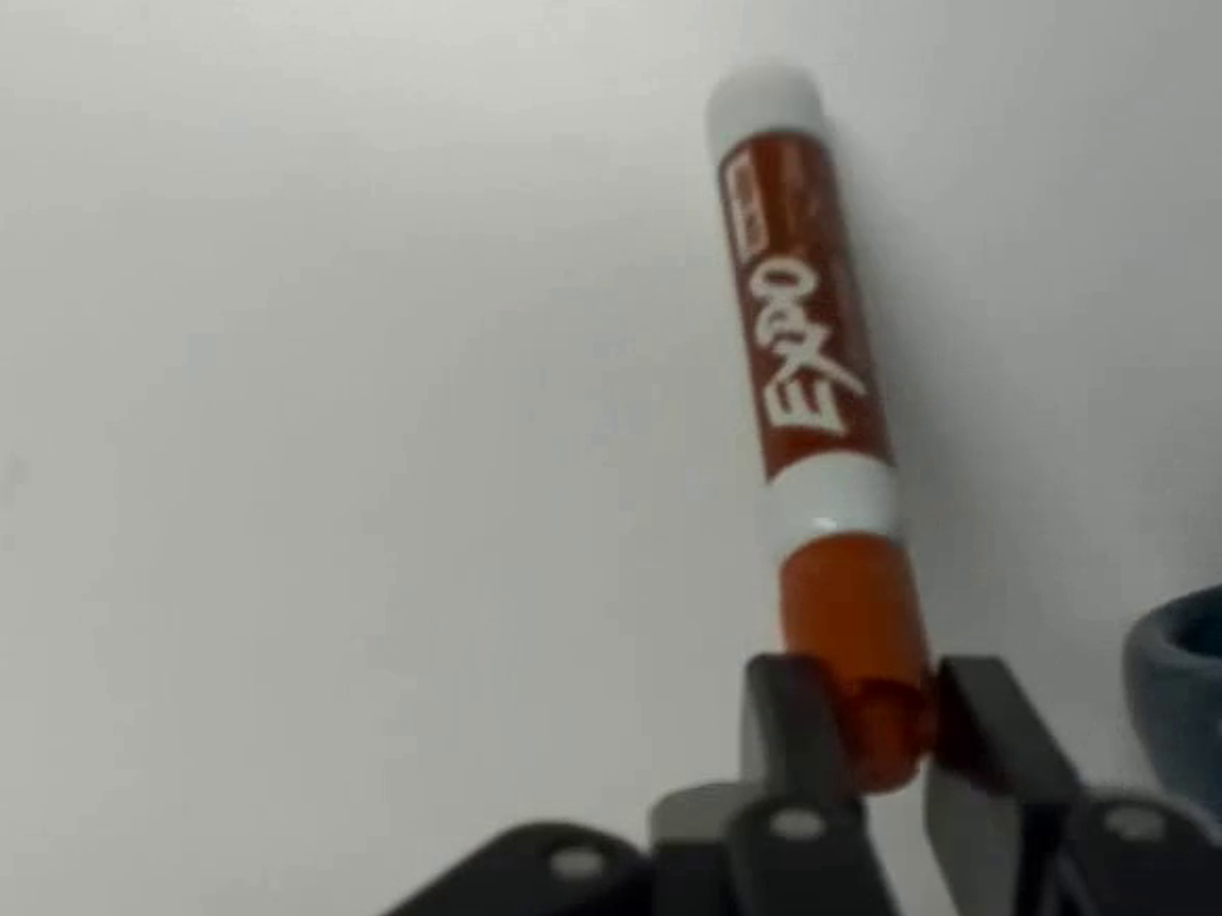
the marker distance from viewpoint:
19 cm
